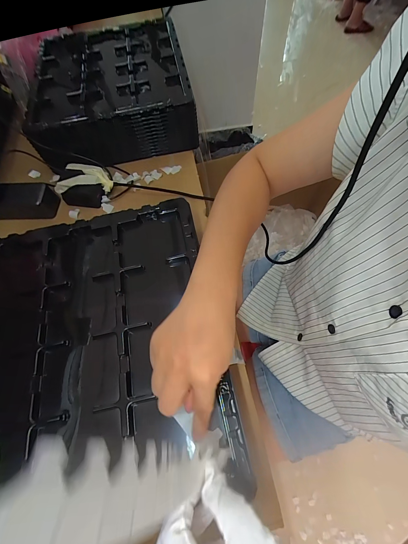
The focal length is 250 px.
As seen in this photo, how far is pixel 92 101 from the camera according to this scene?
527 millimetres

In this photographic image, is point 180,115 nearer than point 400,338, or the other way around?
point 400,338

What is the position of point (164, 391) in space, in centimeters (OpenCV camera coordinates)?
(-3.6, 10.9, 22.4)

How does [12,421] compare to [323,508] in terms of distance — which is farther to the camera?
[323,508]

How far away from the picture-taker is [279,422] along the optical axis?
1.453ft

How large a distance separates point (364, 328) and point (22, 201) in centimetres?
57.6

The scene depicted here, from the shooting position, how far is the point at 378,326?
9.38 inches

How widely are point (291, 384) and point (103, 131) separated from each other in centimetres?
58.7

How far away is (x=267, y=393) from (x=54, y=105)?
71.9cm

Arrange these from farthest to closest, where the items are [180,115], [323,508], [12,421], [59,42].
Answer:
1. [323,508]
2. [59,42]
3. [180,115]
4. [12,421]

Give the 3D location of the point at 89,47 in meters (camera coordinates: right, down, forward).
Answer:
(-0.266, -0.523, 0.573)

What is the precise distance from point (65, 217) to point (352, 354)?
540 millimetres

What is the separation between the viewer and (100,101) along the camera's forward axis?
52.1 centimetres

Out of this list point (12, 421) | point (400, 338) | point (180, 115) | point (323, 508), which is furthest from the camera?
point (323, 508)

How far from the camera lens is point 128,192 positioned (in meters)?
0.51

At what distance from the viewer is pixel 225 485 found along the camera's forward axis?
20.0 cm

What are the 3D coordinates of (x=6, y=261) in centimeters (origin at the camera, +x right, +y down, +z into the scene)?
(-29.0, -1.5, 36.0)

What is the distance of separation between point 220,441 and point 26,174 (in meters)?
0.64

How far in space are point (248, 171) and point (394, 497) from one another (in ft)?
3.87

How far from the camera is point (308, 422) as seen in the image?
0.44m

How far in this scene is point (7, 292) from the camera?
0.34m

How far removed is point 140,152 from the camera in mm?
538

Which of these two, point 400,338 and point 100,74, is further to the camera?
point 100,74
